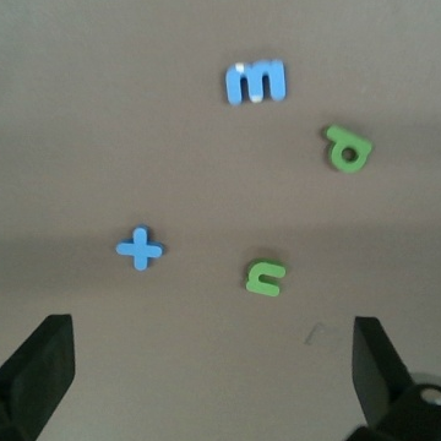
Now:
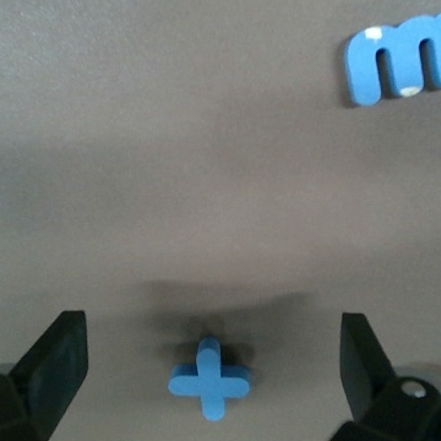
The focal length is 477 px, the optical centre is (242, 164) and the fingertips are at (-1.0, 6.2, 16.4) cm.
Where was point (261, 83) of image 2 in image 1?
[181, 88]
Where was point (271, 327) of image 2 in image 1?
[176, 220]
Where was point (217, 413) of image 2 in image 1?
[142, 266]
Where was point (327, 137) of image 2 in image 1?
[213, 120]
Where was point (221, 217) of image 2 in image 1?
[154, 157]
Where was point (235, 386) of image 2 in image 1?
[154, 251]
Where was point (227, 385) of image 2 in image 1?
[149, 250]
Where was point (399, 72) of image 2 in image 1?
[251, 90]
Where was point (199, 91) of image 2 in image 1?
[148, 88]
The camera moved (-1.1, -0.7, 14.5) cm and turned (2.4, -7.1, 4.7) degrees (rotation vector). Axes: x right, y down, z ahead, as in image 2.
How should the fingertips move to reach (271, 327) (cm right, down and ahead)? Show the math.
In image 1: (176, 220)
Lens distortion: small
With the camera's turn undone = (176, 220) rotated by (-2.4, 7.1, -4.7) degrees = (241, 243)
Shift in y = 243 - 327 = -84 px
Pixels from centre = 243 - 164 = 79 px
Depth = (focal length · move down - pixels from centre · move ahead) / shift = (477 · (-0.7) - 79 · 14.5) / (-84) = (-333.9 - 1145.5) / (-84) = -1479.4 / (-84) = 17.6 cm
Right of the camera = (x - centre x) · depth / focal length = (271 - 242) · 17.6 / 477 = 1.1 cm
Down from the camera = (y - centre y) · depth / focal length = (327 - 164) · 17.6 / 477 = 6.0 cm
From the fingertips = (right, down, depth) - fingertips = (1.1, 6.0, 17.6) - (-1.0, 6.2, 16.4) = (2.1, -0.2, 1.2) cm
Between the fingers? maybe
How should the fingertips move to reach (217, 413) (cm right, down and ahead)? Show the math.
In image 1: (142, 266)
Lens distortion: small
With the camera's turn undone = (142, 266) rotated by (-2.4, 7.1, -4.7) degrees = (211, 291)
Shift in y = 291 - 413 = -122 px
Pixels from centre = 291 - 164 = 127 px
Depth = (focal length · move down - pixels from centre · move ahead) / shift = (477 · (-0.7) - 127 · 14.5) / (-122) = (-333.9 - 1841.5) / (-122) = -2175.4 / (-122) = 17.8 cm
Right of the camera = (x - centre x) · depth / focal length = (217 - 242) · 17.8 / 477 = -0.9 cm
Down from the camera = (y - centre y) · depth / focal length = (413 - 164) · 17.8 / 477 = 9.3 cm
From the fingertips = (right, down, depth) - fingertips = (-0.9, 9.3, 17.8) - (-1.0, 6.2, 16.4) = (0.1, 3.1, 1.4) cm
Between the fingers? no
